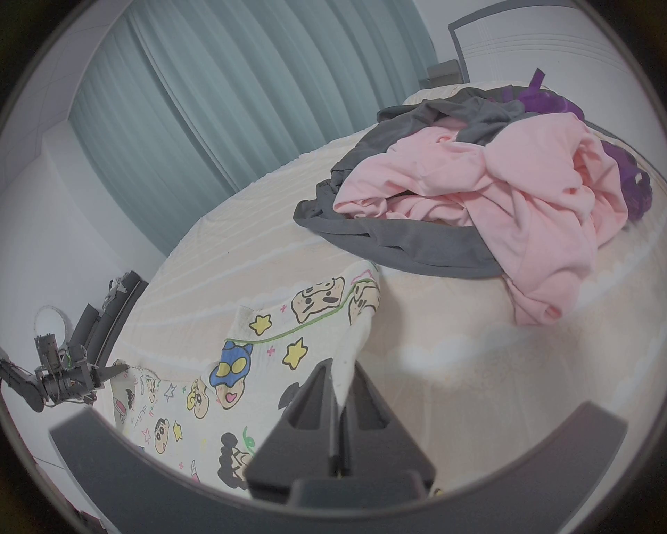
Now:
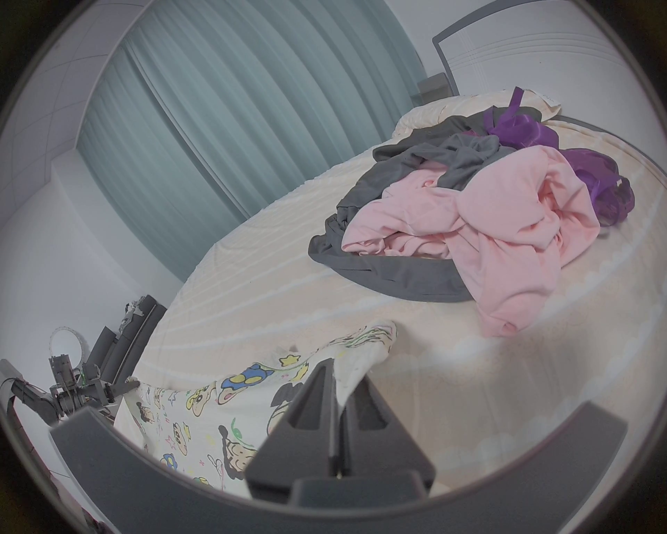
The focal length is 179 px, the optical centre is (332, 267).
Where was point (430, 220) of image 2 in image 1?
[449, 174]
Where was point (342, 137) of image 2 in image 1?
[343, 114]
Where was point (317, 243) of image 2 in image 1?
[305, 208]
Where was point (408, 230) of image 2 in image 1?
[418, 189]
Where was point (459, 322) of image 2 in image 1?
[484, 304]
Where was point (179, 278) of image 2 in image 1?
[164, 254]
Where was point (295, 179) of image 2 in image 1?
[290, 154]
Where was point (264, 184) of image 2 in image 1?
[257, 159]
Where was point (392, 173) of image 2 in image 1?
[399, 131]
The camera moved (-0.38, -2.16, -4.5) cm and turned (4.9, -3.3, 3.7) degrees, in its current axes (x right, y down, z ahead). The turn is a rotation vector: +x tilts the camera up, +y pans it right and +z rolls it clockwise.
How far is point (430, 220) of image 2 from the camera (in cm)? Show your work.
Same point in image 1: (449, 174)
Lens distortion: too large to triangulate
Estimated depth ~ 15.9 cm
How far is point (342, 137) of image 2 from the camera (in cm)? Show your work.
Same point in image 1: (343, 114)
Lens distortion: too large to triangulate
Estimated depth ~ 107.3 cm
